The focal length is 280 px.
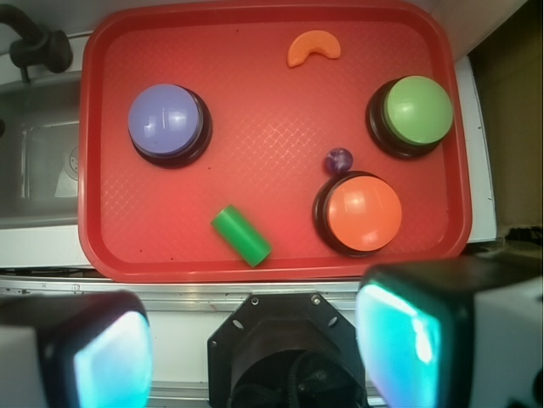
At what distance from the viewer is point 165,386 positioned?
0.924ft

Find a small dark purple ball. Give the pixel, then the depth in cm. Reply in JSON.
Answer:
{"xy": [339, 158], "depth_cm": 27.4}

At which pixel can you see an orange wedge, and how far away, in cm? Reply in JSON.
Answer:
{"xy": [313, 47], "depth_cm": 30.3}

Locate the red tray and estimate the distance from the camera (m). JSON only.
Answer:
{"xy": [102, 254], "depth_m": 0.285}

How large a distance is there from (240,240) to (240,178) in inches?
2.67

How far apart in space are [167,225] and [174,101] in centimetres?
12.6

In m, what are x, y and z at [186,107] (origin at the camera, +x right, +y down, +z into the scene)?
(-0.070, -0.098, 0.272)

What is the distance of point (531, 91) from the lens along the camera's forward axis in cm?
25.5

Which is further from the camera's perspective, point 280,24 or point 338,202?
point 280,24

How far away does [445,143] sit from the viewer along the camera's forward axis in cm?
30.0

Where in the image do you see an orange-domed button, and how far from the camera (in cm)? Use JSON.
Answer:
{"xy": [365, 213], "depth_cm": 25.9}

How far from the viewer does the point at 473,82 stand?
314 mm

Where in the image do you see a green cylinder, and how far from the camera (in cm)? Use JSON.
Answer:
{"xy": [243, 235], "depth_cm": 27.4}

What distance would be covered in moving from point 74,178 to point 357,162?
0.310 m

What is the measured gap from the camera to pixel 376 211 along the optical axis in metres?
0.259

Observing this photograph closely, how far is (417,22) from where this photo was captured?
1.002ft

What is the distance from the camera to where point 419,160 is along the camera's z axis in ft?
0.989

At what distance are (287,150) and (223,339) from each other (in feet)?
0.661

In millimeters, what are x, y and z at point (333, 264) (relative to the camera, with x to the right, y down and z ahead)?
(77, 58, 287)

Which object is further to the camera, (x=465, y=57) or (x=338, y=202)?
(x=465, y=57)

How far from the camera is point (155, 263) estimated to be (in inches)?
11.46

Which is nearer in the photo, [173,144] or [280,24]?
[173,144]

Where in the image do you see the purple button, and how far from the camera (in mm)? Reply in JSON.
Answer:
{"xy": [166, 122], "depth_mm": 269}
